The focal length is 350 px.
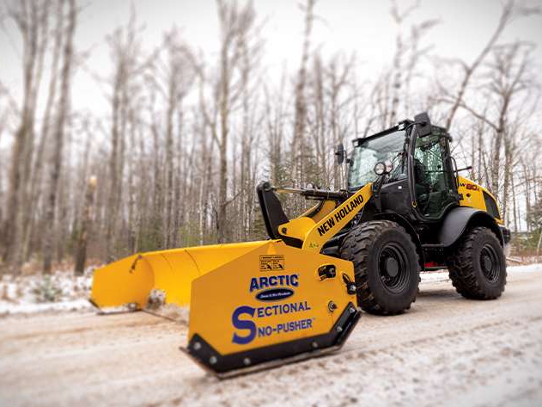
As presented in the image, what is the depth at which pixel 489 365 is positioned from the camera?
249 centimetres

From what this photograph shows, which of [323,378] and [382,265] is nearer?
[323,378]

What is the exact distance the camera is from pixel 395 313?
163 inches

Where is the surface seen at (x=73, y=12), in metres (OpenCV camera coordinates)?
(-4.26, -4.11, 7.27)

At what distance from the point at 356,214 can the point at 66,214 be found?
19290 millimetres

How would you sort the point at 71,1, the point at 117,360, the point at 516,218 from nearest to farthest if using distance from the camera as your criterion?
the point at 117,360
the point at 71,1
the point at 516,218

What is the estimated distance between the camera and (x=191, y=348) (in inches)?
80.6

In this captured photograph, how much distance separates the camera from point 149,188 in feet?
62.4

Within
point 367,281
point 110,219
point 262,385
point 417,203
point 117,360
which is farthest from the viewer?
point 110,219

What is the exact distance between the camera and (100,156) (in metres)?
21.9

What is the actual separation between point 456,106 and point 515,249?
19.8ft

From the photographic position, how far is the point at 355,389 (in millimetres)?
2060

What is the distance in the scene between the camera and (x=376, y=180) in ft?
15.6

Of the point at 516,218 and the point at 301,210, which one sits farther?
the point at 516,218

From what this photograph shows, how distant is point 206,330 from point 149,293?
2750mm

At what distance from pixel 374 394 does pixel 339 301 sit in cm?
83

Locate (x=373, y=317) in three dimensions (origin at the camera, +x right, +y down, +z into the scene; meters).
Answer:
(1.17, 1.31, 4.03)

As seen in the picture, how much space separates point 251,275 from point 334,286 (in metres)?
0.78

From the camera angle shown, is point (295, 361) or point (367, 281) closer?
point (295, 361)

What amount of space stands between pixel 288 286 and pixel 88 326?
2263 millimetres

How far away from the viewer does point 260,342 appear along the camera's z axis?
2.31 meters

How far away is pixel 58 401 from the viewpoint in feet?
5.84

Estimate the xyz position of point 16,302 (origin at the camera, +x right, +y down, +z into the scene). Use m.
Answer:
(-3.42, 1.33, 4.51)
